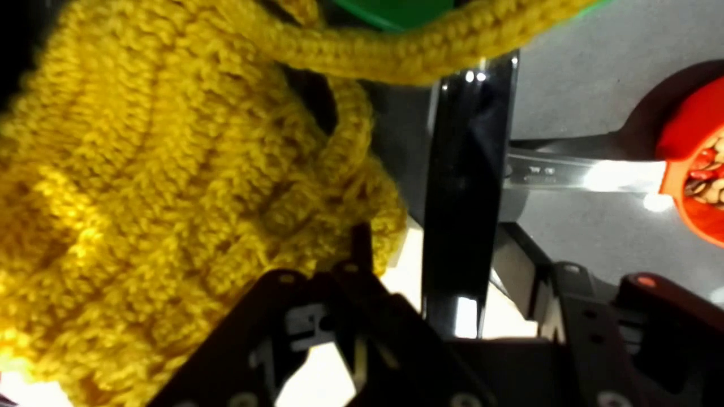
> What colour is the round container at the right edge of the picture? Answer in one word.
Red
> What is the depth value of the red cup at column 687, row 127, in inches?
Roughly 6.1 in
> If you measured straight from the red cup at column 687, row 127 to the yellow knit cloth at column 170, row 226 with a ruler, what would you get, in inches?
Roughly 7.6 in
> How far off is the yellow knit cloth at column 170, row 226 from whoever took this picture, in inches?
Roughly 5.9 in
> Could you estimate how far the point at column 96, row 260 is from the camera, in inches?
Roughly 5.8 in
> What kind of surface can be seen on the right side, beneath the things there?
A smooth grey surface
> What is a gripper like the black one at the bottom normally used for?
It is used for grasping and picking up objects.
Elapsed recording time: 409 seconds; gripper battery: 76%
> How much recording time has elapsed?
The elapsed recording time is 409 seconds.
